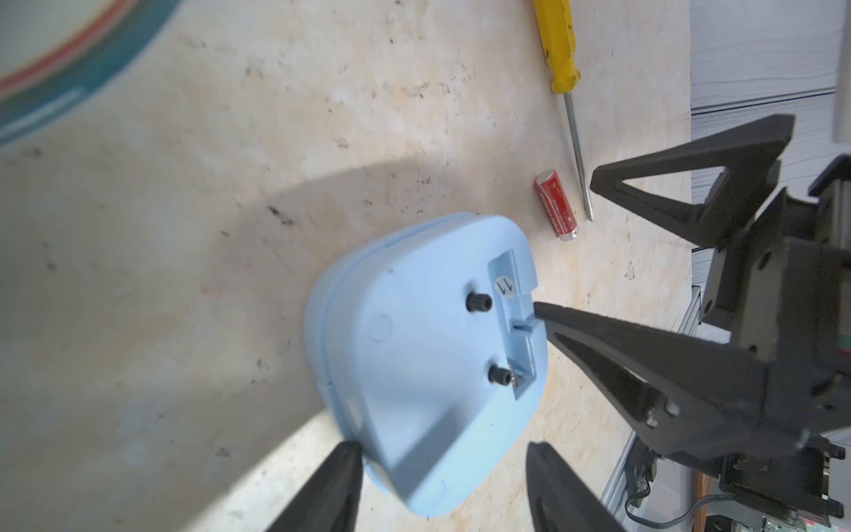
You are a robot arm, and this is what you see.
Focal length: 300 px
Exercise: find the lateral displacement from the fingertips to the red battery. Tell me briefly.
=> 2.6 inches to the right, approximately.
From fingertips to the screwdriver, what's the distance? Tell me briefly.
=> Estimated at 8.2 inches.
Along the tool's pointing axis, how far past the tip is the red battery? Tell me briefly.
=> It's 4.7 inches.
